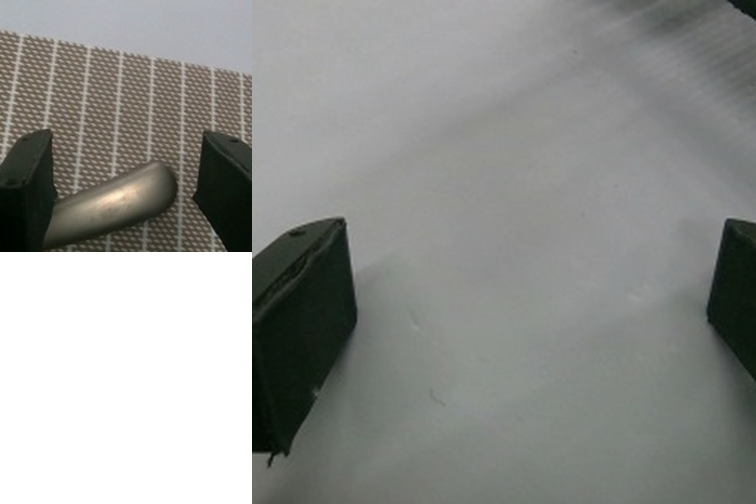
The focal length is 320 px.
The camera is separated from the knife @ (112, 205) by 104 mm.
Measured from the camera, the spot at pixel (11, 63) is 116 mm away.
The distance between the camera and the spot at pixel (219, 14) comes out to 147 mm.
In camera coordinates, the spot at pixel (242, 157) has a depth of 82 mm.
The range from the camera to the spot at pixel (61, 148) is 113 mm.
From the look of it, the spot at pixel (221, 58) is 140 mm from the camera.
